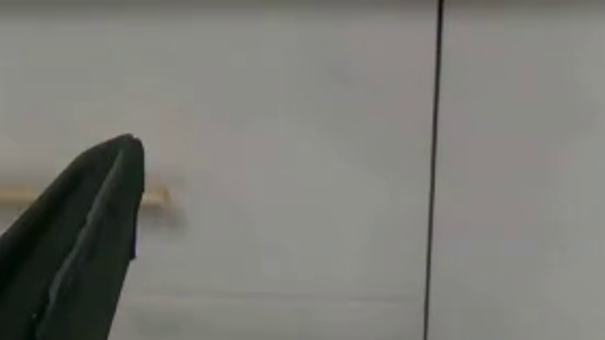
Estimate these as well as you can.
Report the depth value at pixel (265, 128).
38.1 centimetres
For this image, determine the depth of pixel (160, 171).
40.9 centimetres
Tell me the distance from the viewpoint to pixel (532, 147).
37.3 centimetres
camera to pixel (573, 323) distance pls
48.7 centimetres
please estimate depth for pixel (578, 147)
36.9 centimetres
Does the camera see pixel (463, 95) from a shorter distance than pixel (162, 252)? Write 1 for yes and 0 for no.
1
